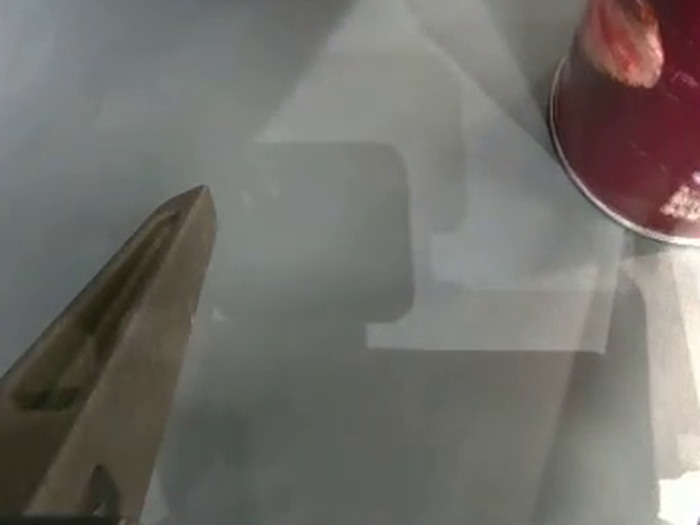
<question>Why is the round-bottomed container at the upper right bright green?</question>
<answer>It isn't green; it's a dark red or maroon color.</answer>
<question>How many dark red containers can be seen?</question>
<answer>Just one.</answer>
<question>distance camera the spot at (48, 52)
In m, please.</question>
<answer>0.195</answer>
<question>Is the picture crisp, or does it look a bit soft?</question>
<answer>It looks a bit soft and blurry, with shadows and pale patches of light across the grey surface.</answer>
